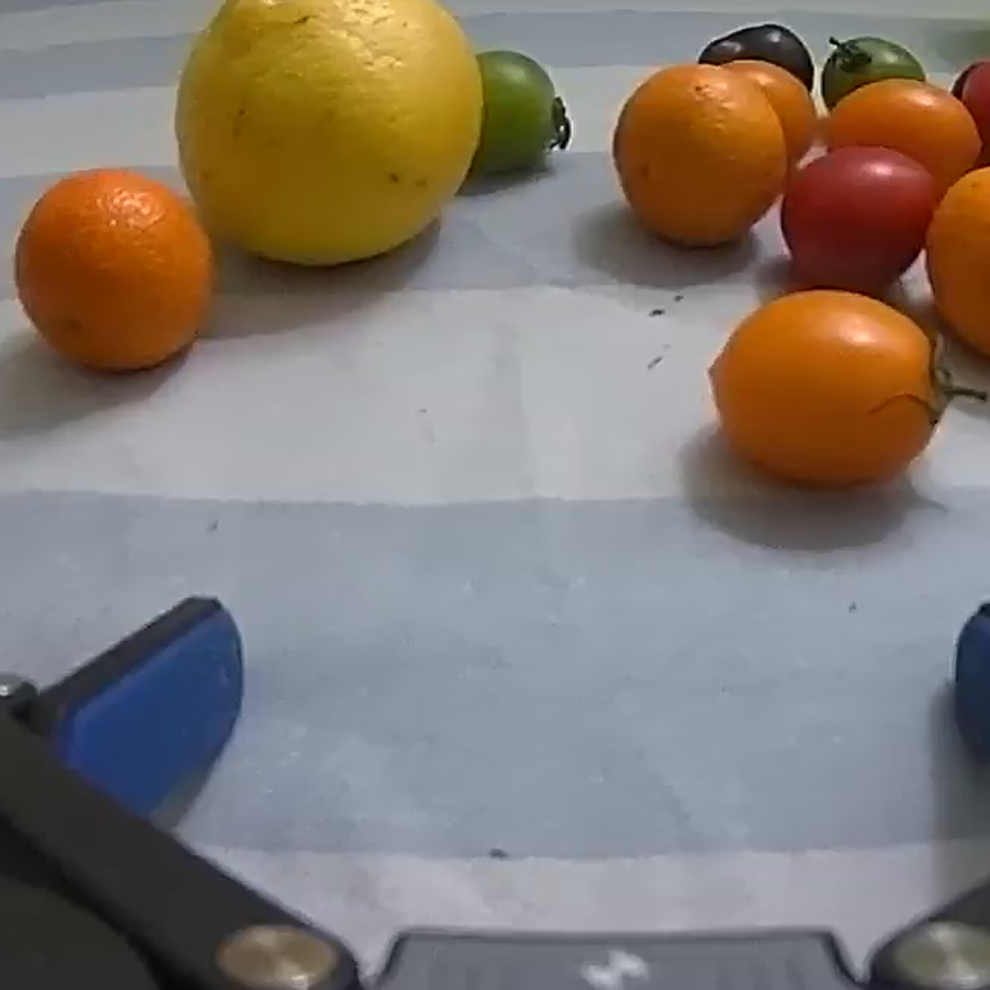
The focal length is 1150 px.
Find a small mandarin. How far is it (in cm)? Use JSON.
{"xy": [115, 270], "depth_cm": 19.3}
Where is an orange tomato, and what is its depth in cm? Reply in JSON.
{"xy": [828, 388], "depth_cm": 17.3}
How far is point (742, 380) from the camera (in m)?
0.180
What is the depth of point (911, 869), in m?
0.129
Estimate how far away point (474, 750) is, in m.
0.145
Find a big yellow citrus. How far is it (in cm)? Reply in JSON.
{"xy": [330, 112], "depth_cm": 21.2}
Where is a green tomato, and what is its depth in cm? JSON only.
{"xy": [518, 112], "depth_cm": 26.3}
